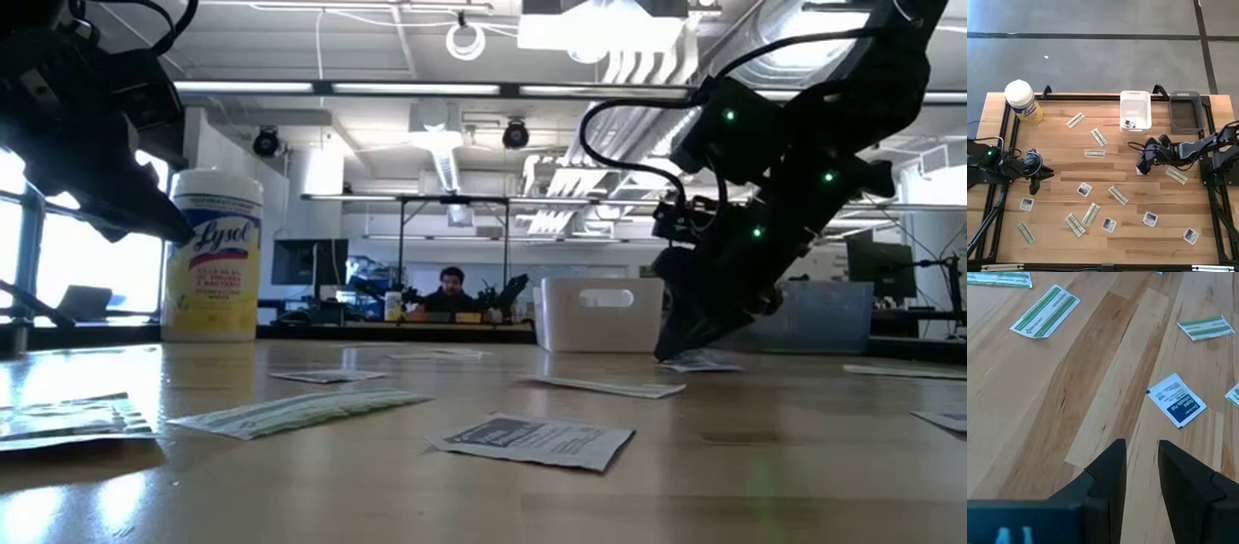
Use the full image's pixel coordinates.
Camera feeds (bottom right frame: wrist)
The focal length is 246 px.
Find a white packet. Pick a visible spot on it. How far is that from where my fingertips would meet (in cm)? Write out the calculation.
Where the fingertips would meet: at (1147, 453), depth ~ 11.0 cm
White packet: at (1177, 400), depth ~ 25.1 cm
Forward = object depth - fingertip depth = 25.1 - 11.0 = 14.1 cm
Right of the fingertips ~ 4.4 cm
Down from the fingertips ~ -2.9 cm
Distance = sqrt(forward**2 + right**2 + down**2) = sqrt(14.1**2 + 4.4**2 + (-2.9)**2) = 15.1 cm
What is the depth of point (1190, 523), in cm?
7.1
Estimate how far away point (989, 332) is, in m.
0.227
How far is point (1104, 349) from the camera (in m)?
0.259
